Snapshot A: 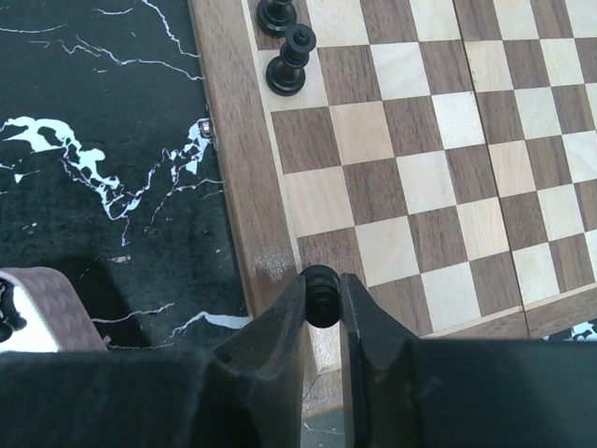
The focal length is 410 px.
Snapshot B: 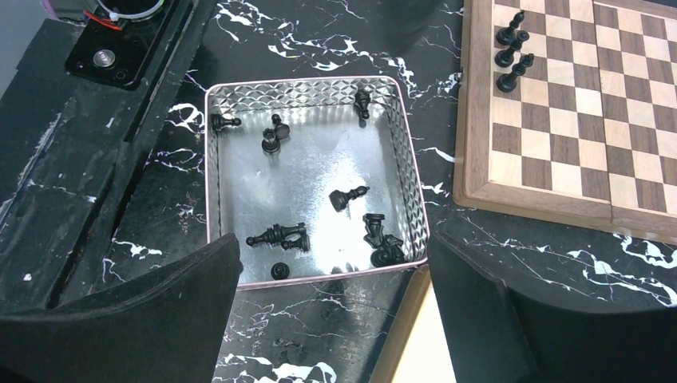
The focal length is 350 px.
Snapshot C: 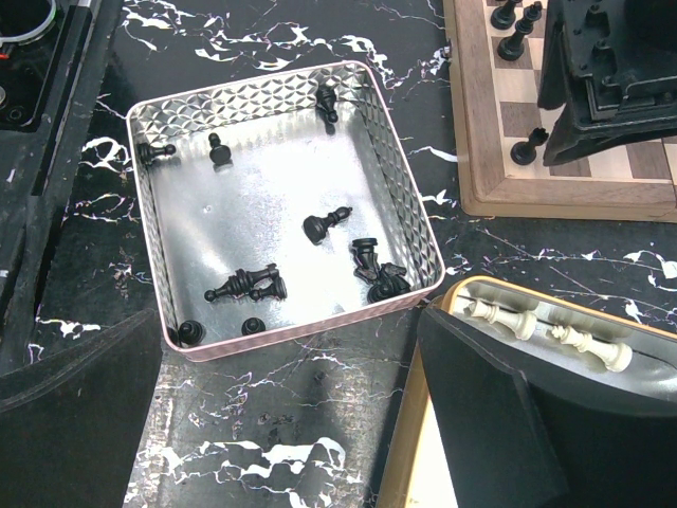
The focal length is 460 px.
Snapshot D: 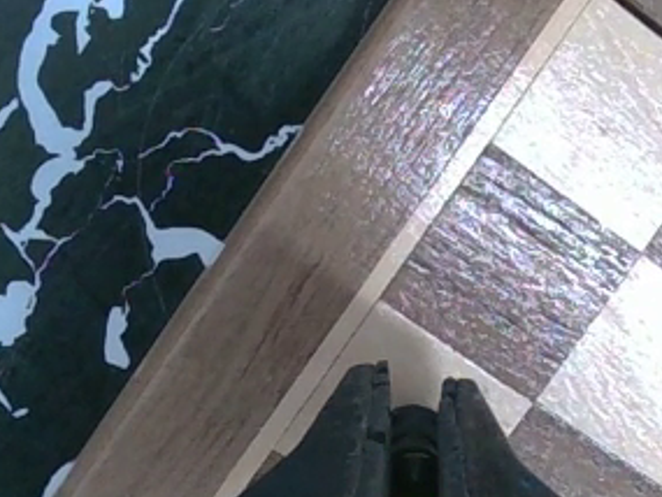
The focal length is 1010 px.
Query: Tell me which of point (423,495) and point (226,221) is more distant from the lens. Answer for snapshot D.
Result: point (226,221)
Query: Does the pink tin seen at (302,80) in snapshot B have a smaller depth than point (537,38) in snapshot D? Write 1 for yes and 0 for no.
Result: 0
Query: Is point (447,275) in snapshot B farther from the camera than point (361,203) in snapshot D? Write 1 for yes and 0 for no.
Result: 0
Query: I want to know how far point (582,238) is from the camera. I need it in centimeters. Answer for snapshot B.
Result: 34 cm
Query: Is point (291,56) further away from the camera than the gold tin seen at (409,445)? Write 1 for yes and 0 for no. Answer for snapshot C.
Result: 1
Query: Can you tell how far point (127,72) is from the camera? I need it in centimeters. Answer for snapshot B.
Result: 34 cm
